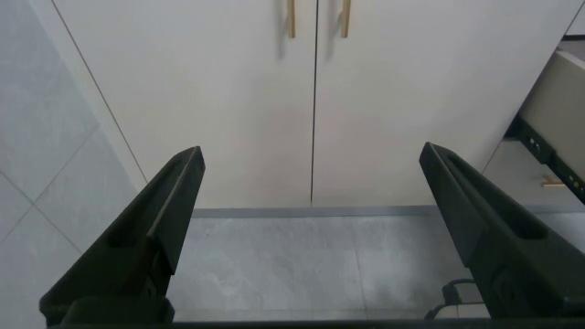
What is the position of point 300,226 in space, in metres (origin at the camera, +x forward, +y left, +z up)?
(0.861, -0.027, -0.173)

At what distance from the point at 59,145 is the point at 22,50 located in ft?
0.50

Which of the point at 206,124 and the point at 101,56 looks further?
the point at 206,124

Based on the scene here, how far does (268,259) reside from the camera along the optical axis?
2.560ft

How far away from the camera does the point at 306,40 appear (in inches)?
18.43

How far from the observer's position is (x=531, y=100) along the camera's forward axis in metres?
0.56

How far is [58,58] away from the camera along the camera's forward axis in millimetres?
486

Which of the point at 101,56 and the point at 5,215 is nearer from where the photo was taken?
the point at 5,215

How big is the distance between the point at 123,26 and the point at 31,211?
1.053 ft

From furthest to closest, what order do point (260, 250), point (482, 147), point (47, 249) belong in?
point (260, 250)
point (482, 147)
point (47, 249)

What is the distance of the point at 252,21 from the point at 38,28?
13.01 inches

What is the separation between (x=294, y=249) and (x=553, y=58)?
677 millimetres

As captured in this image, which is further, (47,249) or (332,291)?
(332,291)

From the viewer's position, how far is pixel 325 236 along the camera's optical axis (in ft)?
2.74

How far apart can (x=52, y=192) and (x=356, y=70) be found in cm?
55.2

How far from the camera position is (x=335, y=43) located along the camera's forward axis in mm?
472

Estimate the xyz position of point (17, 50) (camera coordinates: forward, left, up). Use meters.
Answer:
(0.431, 0.400, 0.169)

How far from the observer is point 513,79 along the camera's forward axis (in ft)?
1.72

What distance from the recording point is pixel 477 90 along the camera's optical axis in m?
0.54

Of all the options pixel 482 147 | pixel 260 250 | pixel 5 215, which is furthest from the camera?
pixel 260 250

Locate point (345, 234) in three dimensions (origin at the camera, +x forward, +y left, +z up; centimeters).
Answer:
(84.0, -15.4, -19.3)

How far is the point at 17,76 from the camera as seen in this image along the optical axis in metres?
0.43

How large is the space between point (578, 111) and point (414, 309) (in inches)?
19.88
